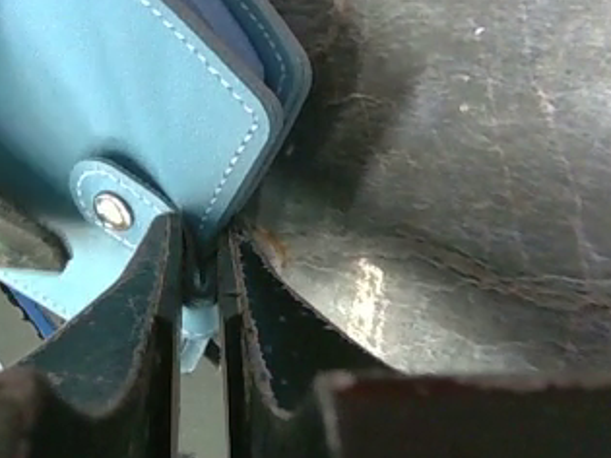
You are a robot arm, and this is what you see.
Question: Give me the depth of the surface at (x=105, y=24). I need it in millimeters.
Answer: 131

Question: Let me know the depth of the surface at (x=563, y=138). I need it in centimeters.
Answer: 10.8

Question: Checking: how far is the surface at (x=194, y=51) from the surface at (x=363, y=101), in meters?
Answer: 0.031

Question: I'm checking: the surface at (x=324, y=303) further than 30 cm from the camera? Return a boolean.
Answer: False

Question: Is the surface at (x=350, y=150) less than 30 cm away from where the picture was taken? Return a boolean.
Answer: True

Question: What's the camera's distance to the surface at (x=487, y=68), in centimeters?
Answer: 11.4

